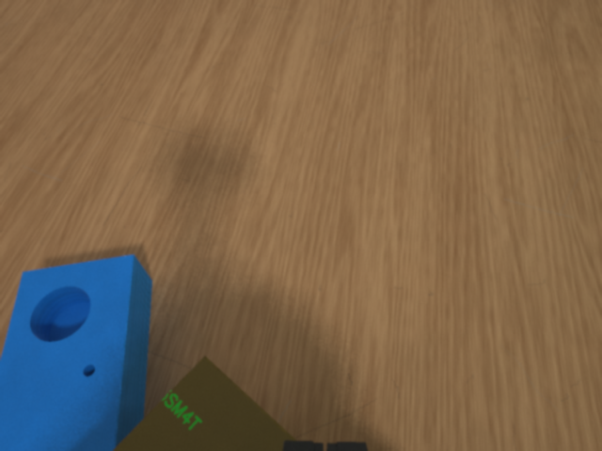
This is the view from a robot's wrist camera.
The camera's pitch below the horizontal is 54°.
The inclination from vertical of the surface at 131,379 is 0°.
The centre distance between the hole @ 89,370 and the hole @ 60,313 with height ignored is 3 cm.
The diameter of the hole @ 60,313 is 3 cm.
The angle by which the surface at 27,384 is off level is 0°.
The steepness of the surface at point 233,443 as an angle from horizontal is 0°.
